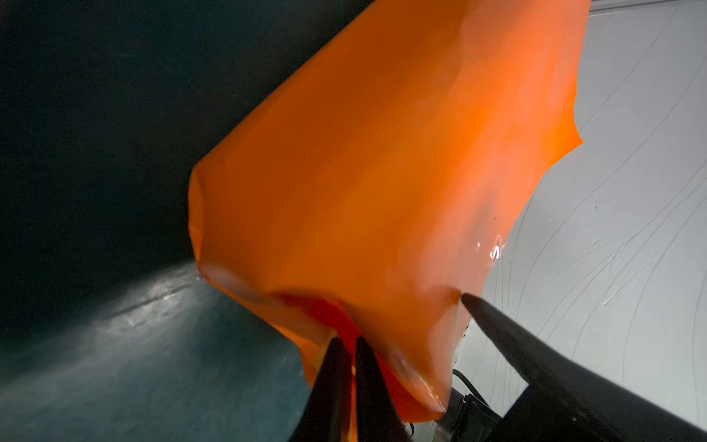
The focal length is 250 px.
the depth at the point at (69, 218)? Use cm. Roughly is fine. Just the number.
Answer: 7
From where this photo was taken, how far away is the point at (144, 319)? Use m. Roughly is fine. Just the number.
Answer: 0.09
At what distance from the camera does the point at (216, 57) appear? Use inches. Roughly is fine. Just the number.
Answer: 3
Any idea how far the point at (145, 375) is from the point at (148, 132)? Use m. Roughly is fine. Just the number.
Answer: 0.08
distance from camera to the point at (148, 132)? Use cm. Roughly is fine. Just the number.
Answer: 7
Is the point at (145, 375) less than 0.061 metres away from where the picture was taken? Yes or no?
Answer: No
